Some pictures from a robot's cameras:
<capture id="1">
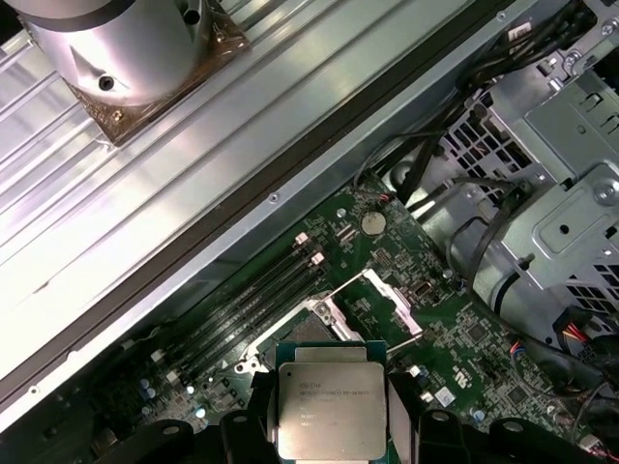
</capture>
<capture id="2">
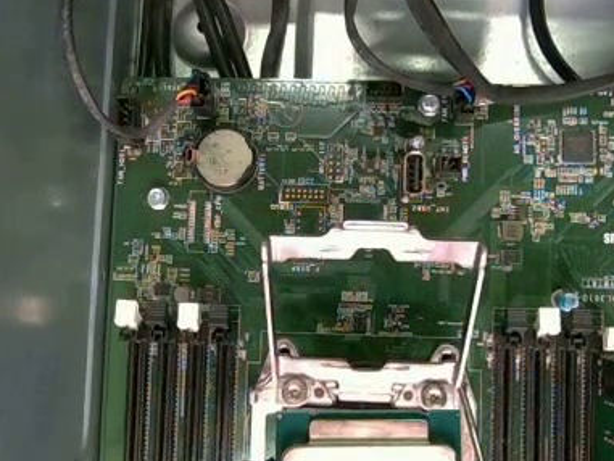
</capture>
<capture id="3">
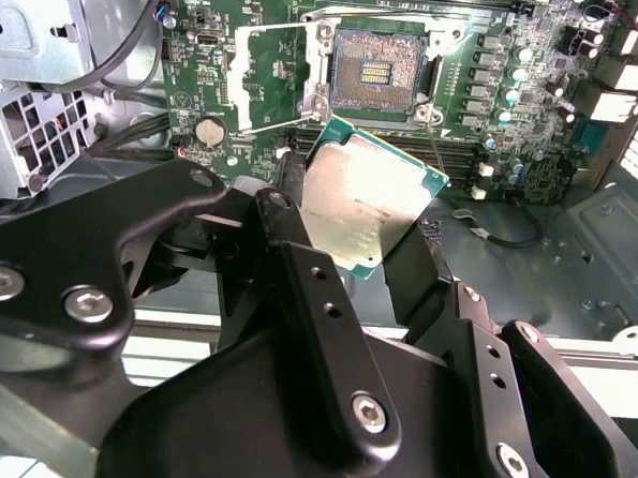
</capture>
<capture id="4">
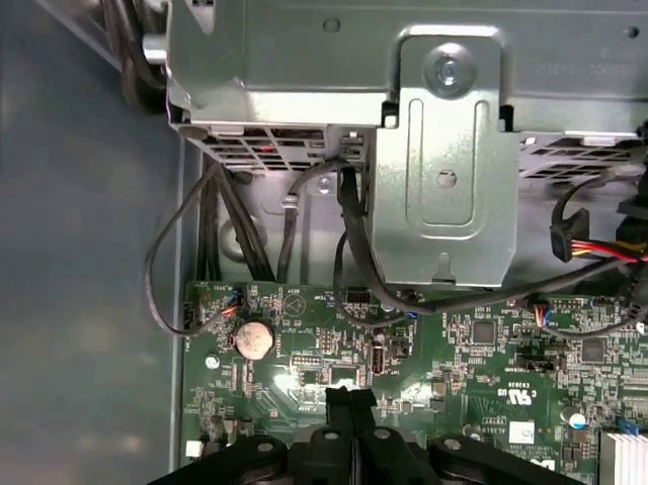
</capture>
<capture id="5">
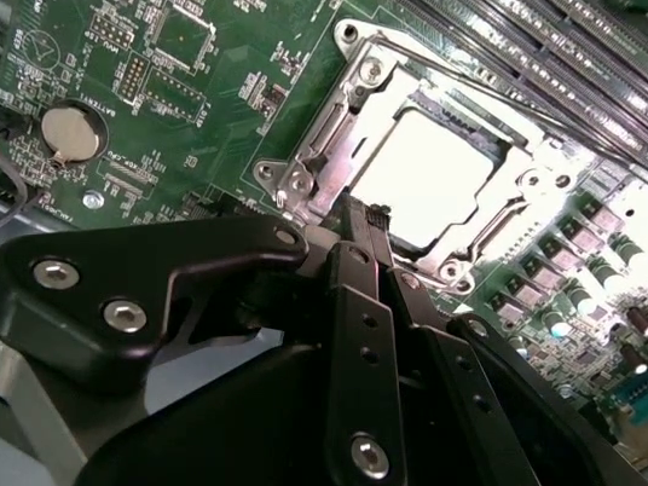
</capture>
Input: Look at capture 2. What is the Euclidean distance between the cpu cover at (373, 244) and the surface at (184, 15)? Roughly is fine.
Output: The distance of the cpu cover at (373, 244) from the surface at (184, 15) is about 135 mm.
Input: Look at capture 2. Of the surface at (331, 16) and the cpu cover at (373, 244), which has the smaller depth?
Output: In the comparison between the surface at (331, 16) and the cpu cover at (373, 244), the closer to the camera is the cpu cover at (373, 244).
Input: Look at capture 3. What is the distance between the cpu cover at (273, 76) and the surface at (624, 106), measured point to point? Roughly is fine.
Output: The direct distance between the cpu cover at (273, 76) and the surface at (624, 106) works out to 224 mm.
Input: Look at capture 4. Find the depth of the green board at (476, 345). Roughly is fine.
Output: The camera sees the green board at (476, 345) at a depth of 215 mm.
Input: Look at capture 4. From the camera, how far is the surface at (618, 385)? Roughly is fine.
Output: The z-distance from the camera to the surface at (618, 385) is 211 mm.
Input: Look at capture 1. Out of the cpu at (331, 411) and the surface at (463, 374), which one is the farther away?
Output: Between the surface at (463, 374) and the cpu at (331, 411), the one that lies farther from the camera is the surface at (463, 374).
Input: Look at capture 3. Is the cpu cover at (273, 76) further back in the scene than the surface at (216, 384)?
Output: yep
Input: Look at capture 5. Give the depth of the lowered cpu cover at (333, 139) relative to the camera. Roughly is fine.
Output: Relative to the camera, the lowered cpu cover at (333, 139) sits at a depth of 165 mm.
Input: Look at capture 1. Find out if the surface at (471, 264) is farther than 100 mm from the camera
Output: yep
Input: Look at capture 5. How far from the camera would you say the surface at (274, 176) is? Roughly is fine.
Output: The distance from the camera to the surface at (274, 176) is 178 mm.
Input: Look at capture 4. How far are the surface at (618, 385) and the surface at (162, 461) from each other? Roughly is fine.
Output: The Euclidean distance from the surface at (618, 385) to the surface at (162, 461) measures 243 mm.
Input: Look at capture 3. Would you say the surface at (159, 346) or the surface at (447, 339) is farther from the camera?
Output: Between the surface at (159, 346) and the surface at (447, 339), the greater distance from the camera belongs to the surface at (159, 346).
